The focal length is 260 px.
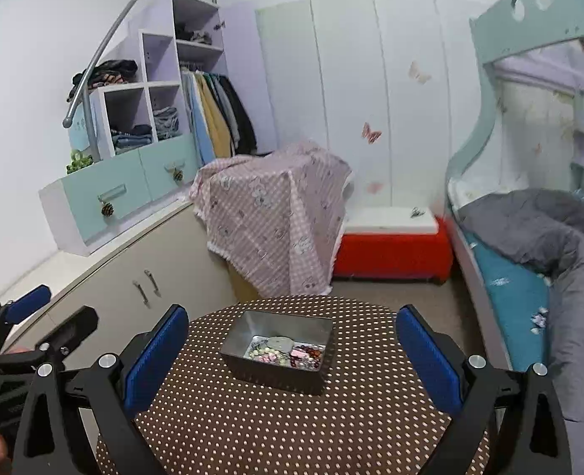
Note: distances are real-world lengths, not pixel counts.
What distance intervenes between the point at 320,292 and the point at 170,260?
0.636 meters

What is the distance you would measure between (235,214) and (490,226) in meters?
1.225

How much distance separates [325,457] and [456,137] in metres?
1.680

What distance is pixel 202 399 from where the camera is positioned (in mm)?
317

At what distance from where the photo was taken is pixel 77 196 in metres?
0.646

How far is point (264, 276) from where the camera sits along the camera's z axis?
1.203 metres

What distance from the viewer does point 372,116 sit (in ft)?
4.602

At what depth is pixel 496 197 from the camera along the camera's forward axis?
1.120 m

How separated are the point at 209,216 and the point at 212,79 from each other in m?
0.802

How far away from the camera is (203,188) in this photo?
111.1 centimetres

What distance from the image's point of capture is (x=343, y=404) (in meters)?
0.289

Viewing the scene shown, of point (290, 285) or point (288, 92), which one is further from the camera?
point (288, 92)

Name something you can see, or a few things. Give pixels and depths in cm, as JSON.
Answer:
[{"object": "shallow grey metal tin", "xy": [278, 354], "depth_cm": 37.7}, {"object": "round brown polka-dot tabletop", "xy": [292, 436], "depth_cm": 25.5}]

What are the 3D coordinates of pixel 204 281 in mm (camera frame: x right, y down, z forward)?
(-416, 209, 1178)

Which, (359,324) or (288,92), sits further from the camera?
(288,92)

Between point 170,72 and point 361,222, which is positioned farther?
point 361,222

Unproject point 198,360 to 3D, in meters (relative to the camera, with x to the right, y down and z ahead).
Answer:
(-0.158, 0.208, 0.387)

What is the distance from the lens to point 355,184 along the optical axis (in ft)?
5.379
